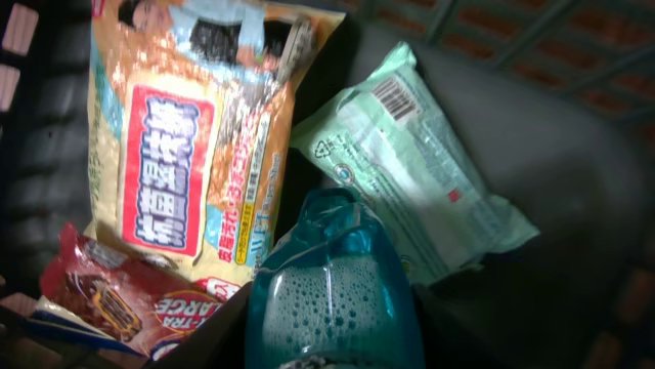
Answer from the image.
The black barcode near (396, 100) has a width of 0.6 inches.
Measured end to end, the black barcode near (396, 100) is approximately 0.9 inches.
